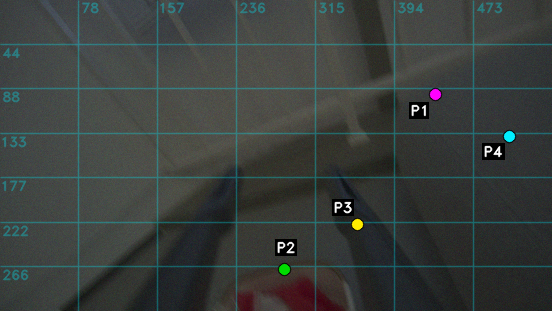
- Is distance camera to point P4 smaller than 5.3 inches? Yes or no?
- No.
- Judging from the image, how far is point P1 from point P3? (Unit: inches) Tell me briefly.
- roughly 16.3 inches
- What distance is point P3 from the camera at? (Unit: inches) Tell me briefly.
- Around 3.0 inches.
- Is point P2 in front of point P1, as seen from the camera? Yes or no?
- No.
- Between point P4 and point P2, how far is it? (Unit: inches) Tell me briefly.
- Roughly 17.0 inches in a straight line.
